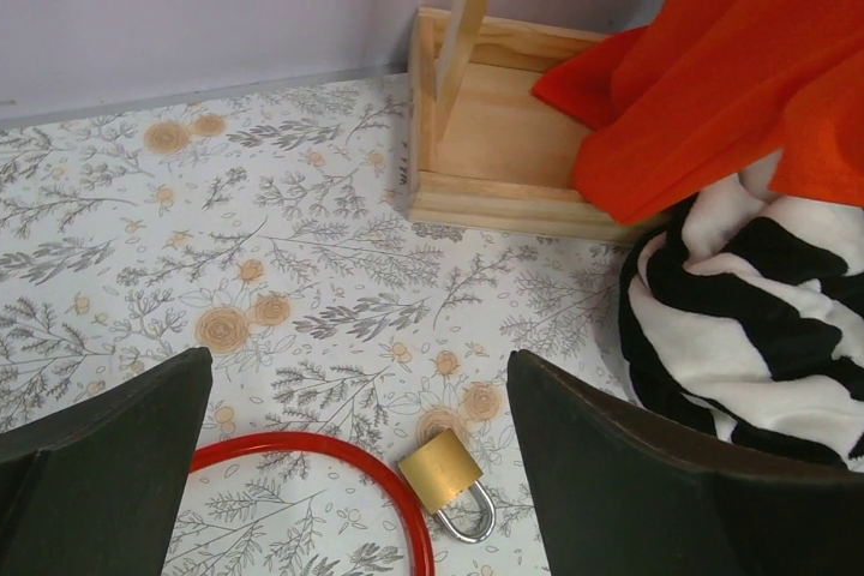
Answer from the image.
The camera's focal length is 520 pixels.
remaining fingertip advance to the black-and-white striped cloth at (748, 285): 146 mm
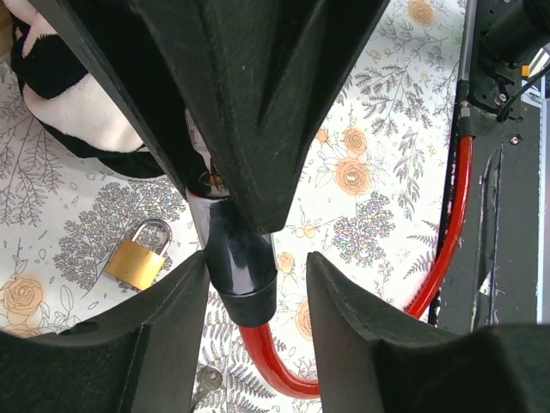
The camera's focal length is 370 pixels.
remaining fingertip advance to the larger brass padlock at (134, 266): 72 mm
